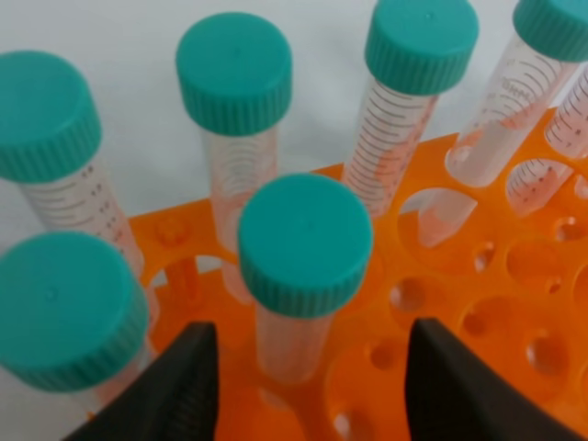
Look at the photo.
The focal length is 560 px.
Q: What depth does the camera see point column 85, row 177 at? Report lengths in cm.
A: About 9.6 cm.
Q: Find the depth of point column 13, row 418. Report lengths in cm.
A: About 18.6 cm.
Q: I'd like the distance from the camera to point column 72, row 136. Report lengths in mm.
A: About 85 mm.
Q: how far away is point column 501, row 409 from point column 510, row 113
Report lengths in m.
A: About 0.089 m.
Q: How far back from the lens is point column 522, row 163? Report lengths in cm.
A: About 18.6 cm.
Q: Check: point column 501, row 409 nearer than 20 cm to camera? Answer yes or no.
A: Yes.
